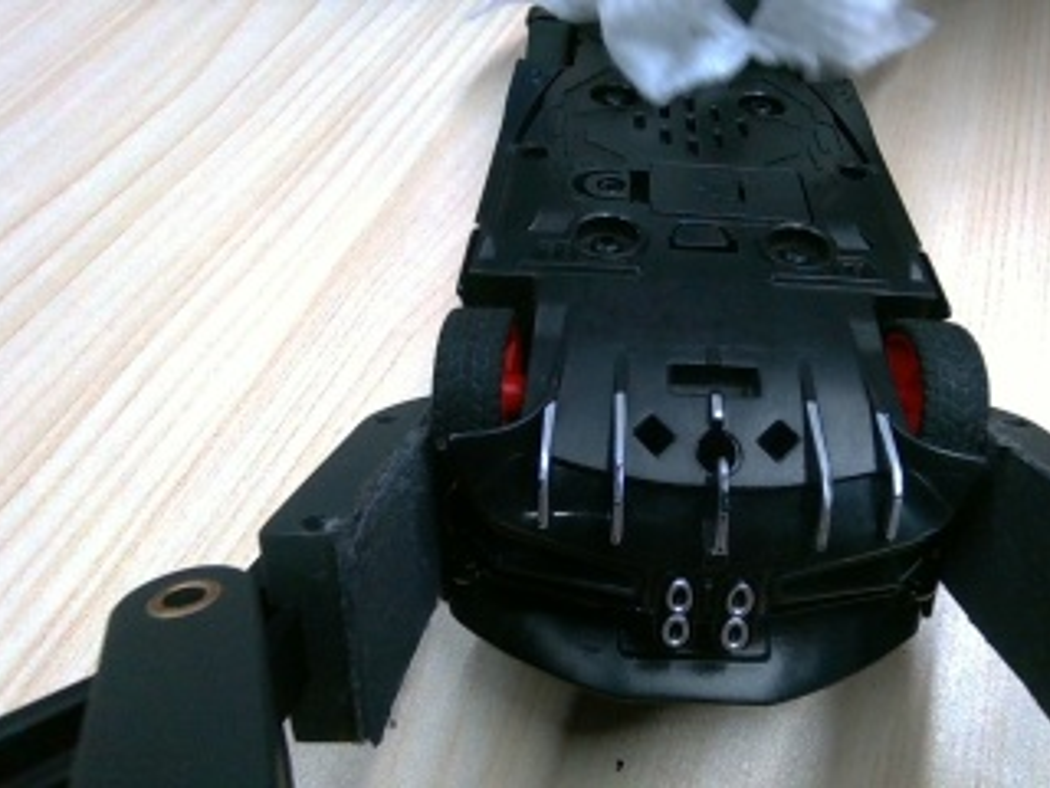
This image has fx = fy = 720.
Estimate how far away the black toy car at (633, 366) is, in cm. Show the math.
Real size ~ 6.0 cm
Edge pixels: (443, 325), (982, 442)
Size in the image = sqrt((982 - 443)**2 + (442 - 325)**2) = 552 px
Distance from the camera = focal length * real size / size in the image = 720 * 6.0 / 552 = 7.8 cm
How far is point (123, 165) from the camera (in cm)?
17.6
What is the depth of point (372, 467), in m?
0.07
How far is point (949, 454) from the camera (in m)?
0.07
